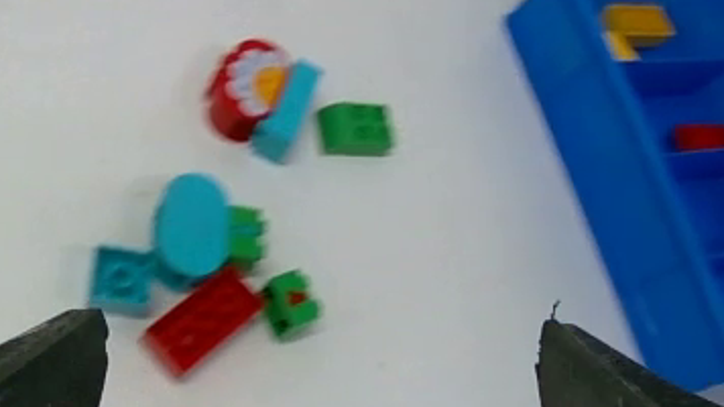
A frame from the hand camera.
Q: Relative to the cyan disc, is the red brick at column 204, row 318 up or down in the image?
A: down
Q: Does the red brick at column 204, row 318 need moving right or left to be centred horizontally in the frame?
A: right
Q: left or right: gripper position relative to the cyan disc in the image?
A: right
